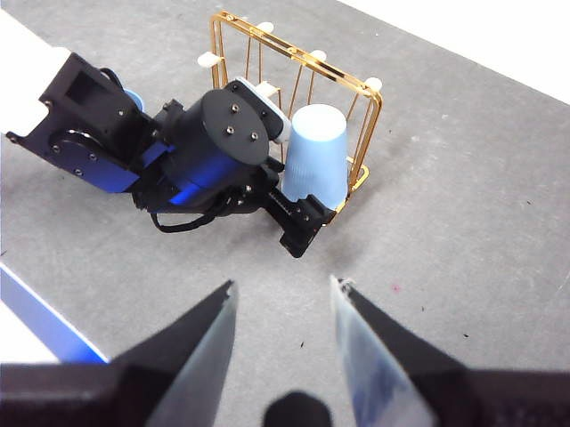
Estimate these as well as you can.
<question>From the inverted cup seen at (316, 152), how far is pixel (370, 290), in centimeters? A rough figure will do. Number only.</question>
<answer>18</answer>
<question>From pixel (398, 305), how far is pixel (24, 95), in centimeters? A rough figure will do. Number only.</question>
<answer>40</answer>
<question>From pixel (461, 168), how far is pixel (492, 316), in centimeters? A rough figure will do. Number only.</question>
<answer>23</answer>
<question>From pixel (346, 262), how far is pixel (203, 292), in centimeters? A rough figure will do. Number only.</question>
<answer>17</answer>
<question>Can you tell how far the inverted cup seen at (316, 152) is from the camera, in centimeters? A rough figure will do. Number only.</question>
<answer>39</answer>
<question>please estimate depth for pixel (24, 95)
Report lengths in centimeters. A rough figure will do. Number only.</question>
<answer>24</answer>
